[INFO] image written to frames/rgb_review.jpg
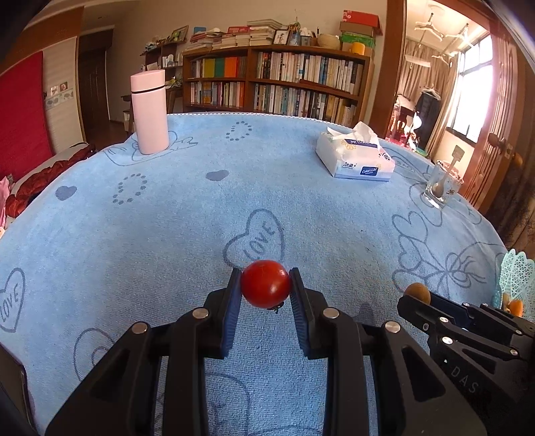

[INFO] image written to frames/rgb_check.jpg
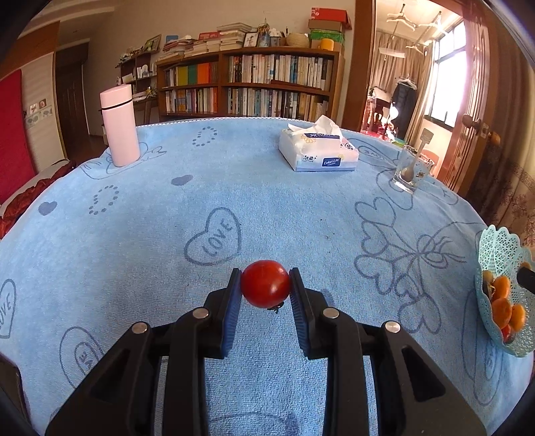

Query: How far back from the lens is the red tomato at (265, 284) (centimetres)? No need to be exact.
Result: about 11 cm
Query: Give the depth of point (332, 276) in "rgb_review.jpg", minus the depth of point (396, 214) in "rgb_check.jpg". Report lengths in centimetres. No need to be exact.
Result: -8 cm
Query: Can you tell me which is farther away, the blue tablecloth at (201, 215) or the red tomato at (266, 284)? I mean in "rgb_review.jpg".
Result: the blue tablecloth
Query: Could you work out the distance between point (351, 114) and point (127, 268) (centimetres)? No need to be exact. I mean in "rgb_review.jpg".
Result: about 126 cm
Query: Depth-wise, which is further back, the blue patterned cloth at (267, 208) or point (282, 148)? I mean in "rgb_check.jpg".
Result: point (282, 148)
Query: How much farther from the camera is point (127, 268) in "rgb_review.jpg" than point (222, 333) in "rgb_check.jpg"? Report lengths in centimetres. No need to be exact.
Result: 9 cm
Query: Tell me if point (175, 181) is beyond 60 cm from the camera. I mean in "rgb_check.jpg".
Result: no
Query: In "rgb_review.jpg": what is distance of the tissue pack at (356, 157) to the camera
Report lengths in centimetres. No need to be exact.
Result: about 29 cm
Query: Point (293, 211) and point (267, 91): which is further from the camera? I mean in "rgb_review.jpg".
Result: point (267, 91)
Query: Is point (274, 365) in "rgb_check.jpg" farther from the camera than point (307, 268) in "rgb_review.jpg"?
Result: no
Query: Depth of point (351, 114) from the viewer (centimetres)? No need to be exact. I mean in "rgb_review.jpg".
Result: about 101 cm
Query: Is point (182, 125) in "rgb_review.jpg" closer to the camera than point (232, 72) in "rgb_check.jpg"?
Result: yes
